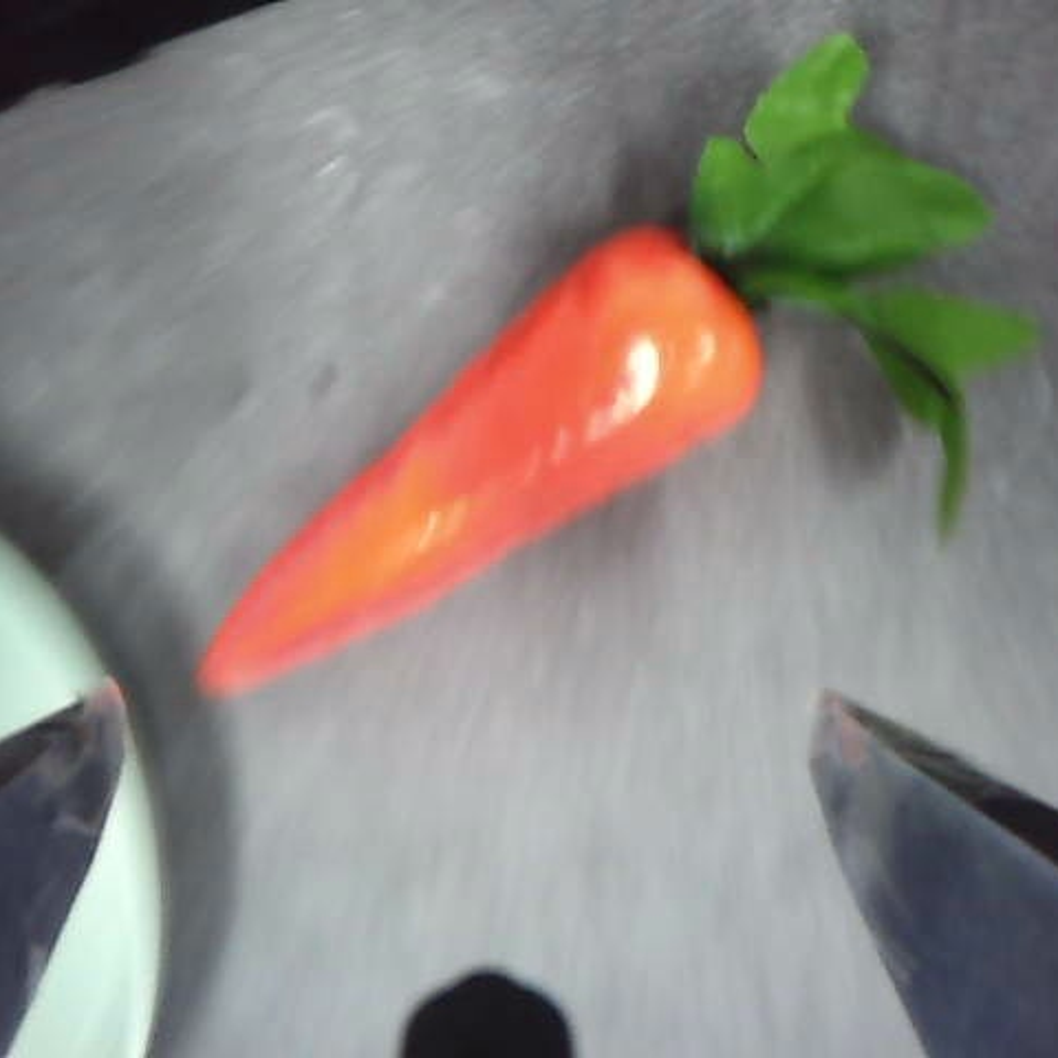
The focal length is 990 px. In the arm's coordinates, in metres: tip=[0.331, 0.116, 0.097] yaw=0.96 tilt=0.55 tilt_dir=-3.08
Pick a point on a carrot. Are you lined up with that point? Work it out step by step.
Carrot: at (488, 474)
Where the gripper would land: (611, 665)
Gap right in the picture: about -0.018 m
Gap up in the picture: about 0.039 m
Picture right, in the arm's axes = (cos(yaw), sin(yaw)) = (cos(0.96), sin(0.96)) = (0.574, 0.819)
Picture up, in the arm's axes = (-sin(yaw), cos(yaw)) = (-0.819, 0.574)
Move = gap right * picture right + gap up * picture up = -0.018 * (0.574, 0.819) + 0.039 * (-0.819, 0.574) = (-0.042, 0.008) m
New position = tip + move = (0.331, 0.116) + (-0.042, 0.008) = (0.289, 0.124) m
Length of the move = sqrt((-0.042)^2 + 0.008^2) = 0.043 m
Lined up (within 0.02 m)? 0.043 >= 0.02, so no
